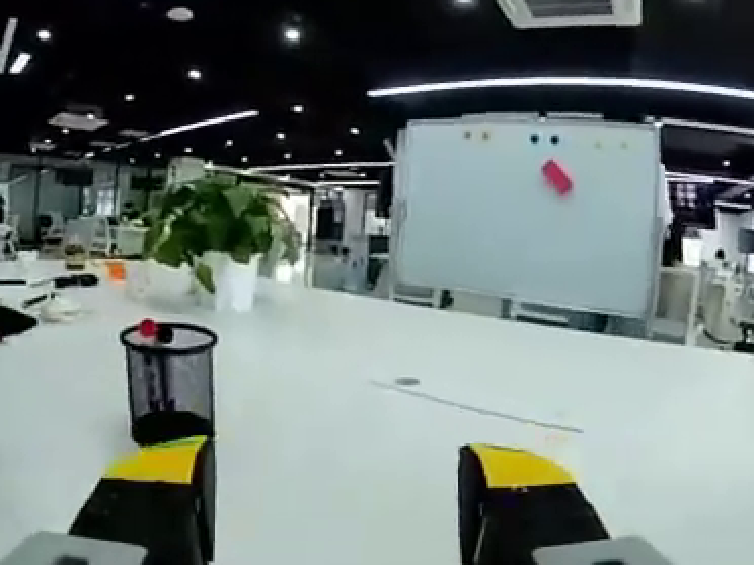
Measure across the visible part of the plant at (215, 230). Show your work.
Physical size: about 31.2 cm
Opposite edges: (149, 255), (281, 207)
Size in the image = sqrt((281 - 149)^2 + (255 - 207)^2) = 140 px
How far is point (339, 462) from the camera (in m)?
0.346
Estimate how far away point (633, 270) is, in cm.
104.4
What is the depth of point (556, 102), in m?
4.002
